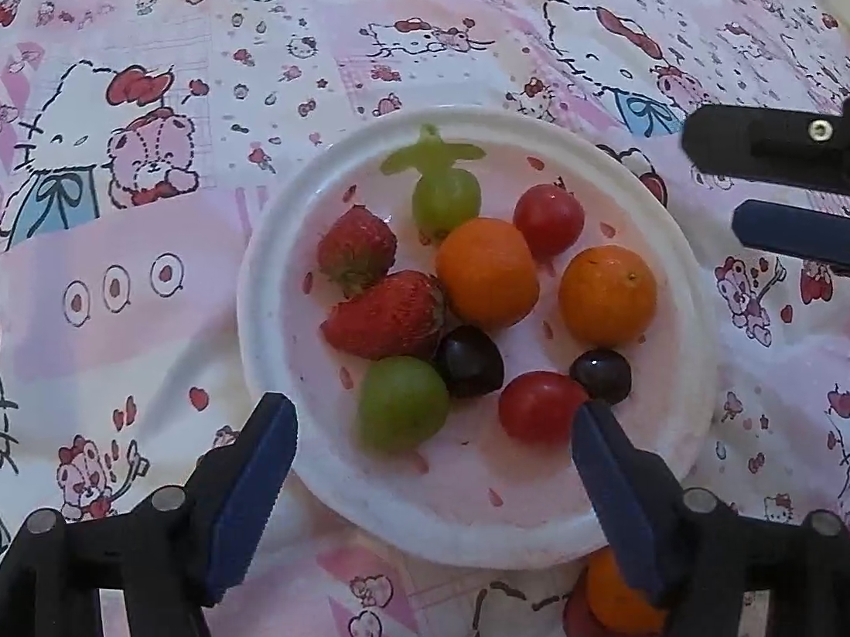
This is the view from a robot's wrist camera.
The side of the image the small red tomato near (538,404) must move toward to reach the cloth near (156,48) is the left.
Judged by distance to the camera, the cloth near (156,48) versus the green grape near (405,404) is farther.
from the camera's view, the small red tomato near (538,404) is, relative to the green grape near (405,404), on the right.
